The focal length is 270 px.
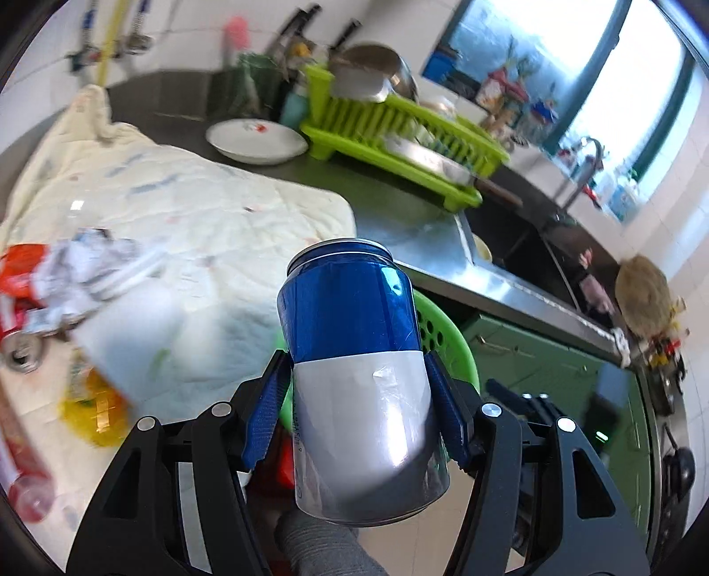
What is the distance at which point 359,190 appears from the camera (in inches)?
18.28

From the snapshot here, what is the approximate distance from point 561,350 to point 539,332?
0.128 meters

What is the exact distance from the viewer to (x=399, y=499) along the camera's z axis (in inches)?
2.75

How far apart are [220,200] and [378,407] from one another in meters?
0.329

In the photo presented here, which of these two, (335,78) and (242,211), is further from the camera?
(335,78)

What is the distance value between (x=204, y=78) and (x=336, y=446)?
0.689 m

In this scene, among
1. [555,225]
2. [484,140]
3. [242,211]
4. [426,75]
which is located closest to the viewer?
[242,211]

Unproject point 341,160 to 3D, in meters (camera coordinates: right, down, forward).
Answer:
(-0.031, -0.258, 0.518)

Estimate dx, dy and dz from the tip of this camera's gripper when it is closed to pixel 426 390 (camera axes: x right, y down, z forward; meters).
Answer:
(0.026, 0.004, -0.036)

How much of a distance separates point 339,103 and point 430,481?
510mm

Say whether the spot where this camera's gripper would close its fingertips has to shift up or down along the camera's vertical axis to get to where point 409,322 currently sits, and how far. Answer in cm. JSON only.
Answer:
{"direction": "up", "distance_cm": 2.0}

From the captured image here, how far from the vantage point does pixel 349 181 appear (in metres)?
0.473

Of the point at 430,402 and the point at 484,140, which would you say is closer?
the point at 430,402

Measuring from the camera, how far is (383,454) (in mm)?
77

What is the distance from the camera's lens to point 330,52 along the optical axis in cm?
52.4

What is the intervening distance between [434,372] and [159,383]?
0.663ft

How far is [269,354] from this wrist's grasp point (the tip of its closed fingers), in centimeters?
12.5

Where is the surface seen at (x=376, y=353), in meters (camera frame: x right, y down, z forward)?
(0.007, 0.023, 0.093)

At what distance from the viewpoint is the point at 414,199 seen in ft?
1.706

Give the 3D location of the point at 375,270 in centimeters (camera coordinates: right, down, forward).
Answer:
(0.7, -0.6, 10.9)

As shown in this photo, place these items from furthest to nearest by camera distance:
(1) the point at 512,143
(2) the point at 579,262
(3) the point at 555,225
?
(2) the point at 579,262 → (3) the point at 555,225 → (1) the point at 512,143

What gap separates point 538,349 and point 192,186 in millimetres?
737

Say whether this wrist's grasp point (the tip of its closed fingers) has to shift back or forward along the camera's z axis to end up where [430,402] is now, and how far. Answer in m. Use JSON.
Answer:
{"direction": "back", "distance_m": 0.037}

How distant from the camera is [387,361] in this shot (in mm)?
92

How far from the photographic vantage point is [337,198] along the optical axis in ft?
1.206

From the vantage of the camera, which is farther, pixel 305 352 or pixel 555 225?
pixel 555 225

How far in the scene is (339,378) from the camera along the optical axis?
0.090m
